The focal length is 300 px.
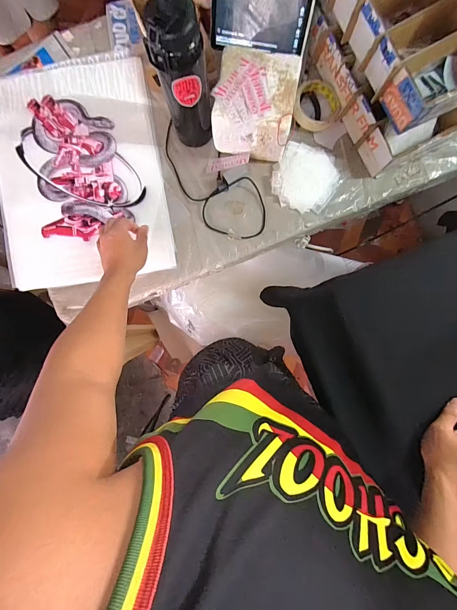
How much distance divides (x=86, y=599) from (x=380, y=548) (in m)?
0.195

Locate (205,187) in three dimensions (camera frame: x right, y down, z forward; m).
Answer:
(-0.049, -0.246, 0.621)

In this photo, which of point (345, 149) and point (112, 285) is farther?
point (345, 149)

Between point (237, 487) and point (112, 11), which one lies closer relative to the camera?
point (237, 487)

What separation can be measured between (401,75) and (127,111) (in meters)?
0.515

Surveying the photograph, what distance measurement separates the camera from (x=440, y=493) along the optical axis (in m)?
0.409

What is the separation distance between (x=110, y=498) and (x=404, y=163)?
73.7 cm

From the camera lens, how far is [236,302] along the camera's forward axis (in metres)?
0.831

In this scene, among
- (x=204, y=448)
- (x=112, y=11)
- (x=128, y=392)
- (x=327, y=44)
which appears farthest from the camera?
(x=128, y=392)

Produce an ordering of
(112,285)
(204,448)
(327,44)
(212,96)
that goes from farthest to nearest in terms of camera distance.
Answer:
(327,44)
(212,96)
(112,285)
(204,448)

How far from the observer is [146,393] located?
1334mm

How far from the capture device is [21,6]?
2.995 ft

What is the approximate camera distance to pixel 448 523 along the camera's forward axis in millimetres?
391

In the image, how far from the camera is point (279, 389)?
394 millimetres

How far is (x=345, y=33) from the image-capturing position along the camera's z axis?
20.68 inches

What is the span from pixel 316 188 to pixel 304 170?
0.143 ft

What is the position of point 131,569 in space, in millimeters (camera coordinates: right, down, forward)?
(-44, 119, 133)

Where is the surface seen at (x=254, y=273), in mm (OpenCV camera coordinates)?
(71, -85, 800)

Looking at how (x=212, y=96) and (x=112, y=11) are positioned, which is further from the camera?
(x=112, y=11)

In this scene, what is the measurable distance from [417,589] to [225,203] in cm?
59.4

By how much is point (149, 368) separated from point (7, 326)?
0.666 metres

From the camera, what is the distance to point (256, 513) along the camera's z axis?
0.547ft

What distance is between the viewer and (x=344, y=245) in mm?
1357
